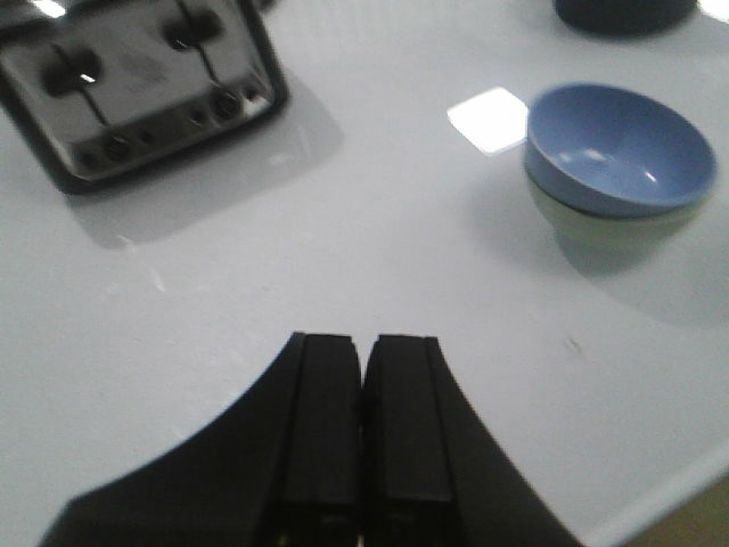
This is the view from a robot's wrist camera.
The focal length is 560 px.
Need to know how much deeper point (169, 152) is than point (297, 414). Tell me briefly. Taking point (297, 414) as the reference, point (169, 152) is farther away by 48.7 centimeters.
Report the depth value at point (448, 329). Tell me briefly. Measured from the camera, point (448, 329) is 40.5 centimeters away.
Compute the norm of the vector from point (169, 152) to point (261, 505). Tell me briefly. Measured point to point, point (169, 152) and point (261, 505) are 55.9 centimeters apart.
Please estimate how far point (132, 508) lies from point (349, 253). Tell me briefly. The vector from point (132, 508) to point (349, 253) has a length of 41.2 centimeters.
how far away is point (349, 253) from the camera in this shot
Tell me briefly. Relative to the camera, point (349, 253) sits at a depth of 47.5 centimeters.
